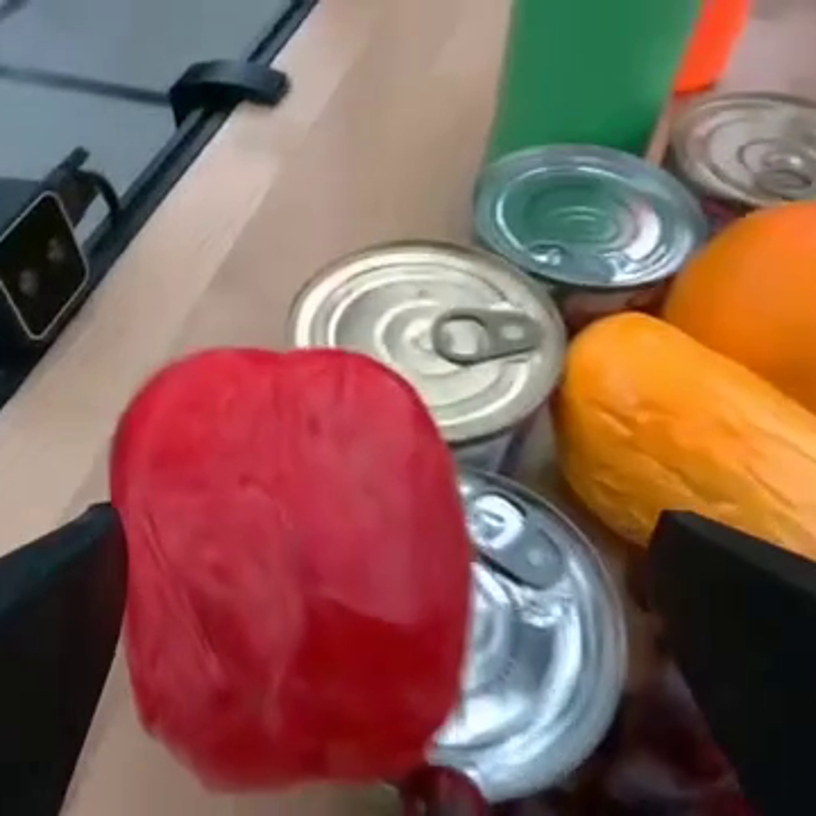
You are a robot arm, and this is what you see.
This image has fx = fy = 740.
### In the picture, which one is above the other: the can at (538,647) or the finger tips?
the finger tips

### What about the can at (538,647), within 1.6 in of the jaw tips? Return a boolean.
false

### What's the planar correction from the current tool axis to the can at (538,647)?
1.7 in to the right, 2.3 in down

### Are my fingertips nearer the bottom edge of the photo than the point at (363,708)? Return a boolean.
false

